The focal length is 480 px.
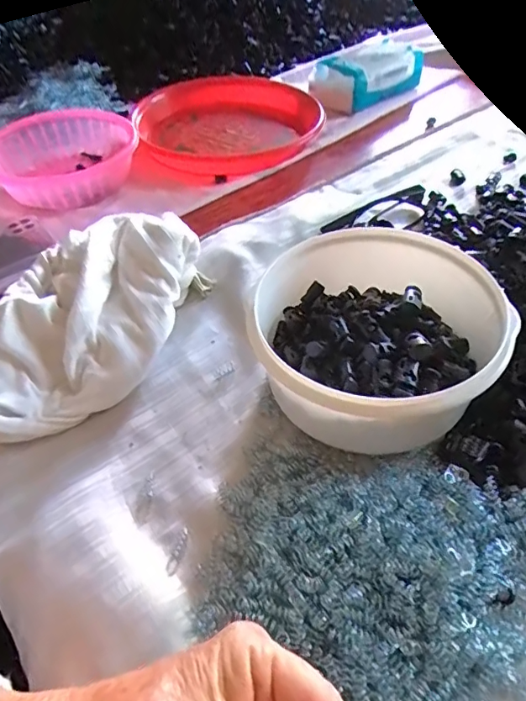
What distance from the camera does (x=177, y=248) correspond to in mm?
387

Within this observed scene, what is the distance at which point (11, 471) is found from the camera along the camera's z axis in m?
0.333

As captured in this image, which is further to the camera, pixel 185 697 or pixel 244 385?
pixel 244 385

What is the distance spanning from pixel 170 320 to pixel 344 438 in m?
0.173

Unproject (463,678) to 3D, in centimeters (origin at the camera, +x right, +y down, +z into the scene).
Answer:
(9.8, 16.0, 23.2)

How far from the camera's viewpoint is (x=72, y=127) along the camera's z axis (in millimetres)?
636

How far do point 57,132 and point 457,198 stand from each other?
1.637ft

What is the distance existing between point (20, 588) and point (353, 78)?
65.8 cm

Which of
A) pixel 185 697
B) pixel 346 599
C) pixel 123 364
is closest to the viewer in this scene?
pixel 185 697

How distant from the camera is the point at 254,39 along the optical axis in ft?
2.510

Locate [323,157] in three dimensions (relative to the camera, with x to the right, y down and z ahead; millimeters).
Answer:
(76, -245, 606)

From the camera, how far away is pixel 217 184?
1.891ft

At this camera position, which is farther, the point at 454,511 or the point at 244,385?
the point at 244,385

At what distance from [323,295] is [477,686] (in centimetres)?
25.1

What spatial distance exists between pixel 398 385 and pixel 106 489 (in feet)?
0.653

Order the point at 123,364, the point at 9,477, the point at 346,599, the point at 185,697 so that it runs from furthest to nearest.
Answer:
the point at 123,364, the point at 9,477, the point at 346,599, the point at 185,697

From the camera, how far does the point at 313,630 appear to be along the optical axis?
0.798ft

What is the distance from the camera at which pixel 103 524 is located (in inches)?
11.56

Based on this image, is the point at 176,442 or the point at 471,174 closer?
the point at 176,442

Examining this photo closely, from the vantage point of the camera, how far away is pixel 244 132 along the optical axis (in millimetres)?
666

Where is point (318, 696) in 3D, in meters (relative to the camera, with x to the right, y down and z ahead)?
(0.021, 0.132, 0.182)

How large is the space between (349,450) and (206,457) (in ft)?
0.325

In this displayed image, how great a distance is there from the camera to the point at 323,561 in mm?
260
